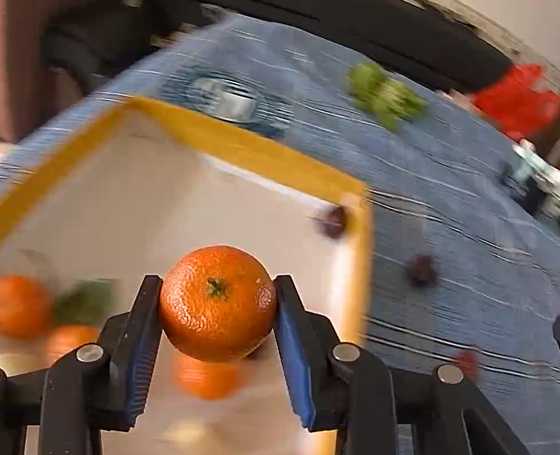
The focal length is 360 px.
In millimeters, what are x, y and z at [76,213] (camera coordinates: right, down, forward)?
(-142, -8, 220)

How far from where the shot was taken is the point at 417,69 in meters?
1.35

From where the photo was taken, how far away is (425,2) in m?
1.31

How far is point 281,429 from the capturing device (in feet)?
0.58

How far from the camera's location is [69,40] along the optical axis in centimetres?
93.8

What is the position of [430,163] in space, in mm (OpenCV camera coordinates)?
(204, -80, 438)

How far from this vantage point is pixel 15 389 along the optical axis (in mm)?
58

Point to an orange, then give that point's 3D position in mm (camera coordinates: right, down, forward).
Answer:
(217,302), at (-17, 21, 98)

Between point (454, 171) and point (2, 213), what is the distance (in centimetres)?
51.0

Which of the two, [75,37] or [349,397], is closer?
[349,397]

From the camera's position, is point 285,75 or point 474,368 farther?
point 285,75

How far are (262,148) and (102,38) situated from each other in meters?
1.07

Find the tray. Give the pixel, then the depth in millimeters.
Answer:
(255, 145), 293 millimeters

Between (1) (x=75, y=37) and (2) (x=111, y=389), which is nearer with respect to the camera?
(2) (x=111, y=389)

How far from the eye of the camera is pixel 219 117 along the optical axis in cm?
36.4

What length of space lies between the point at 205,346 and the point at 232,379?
0.09 m

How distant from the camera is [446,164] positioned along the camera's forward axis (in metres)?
0.46

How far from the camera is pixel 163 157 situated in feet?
0.94

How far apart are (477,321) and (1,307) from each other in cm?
36.2
